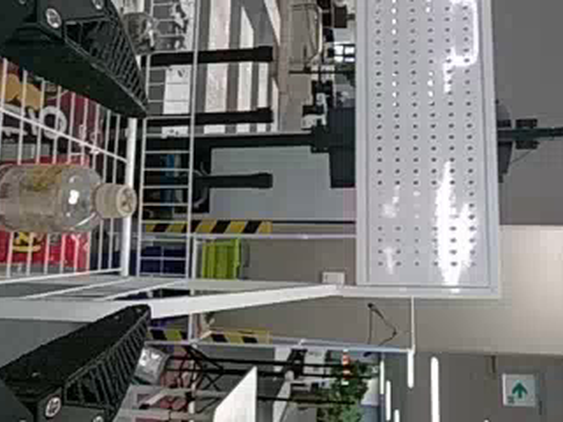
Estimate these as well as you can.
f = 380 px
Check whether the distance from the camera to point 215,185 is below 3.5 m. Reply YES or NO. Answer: YES.
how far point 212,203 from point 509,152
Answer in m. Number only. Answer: 1.61
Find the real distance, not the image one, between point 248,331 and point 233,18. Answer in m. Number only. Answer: 3.28
